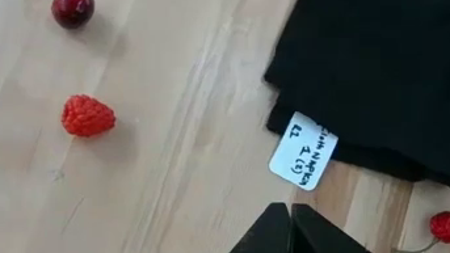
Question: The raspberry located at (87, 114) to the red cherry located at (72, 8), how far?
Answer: 2.3 inches.

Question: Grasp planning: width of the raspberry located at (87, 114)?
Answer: 1.0 inches.

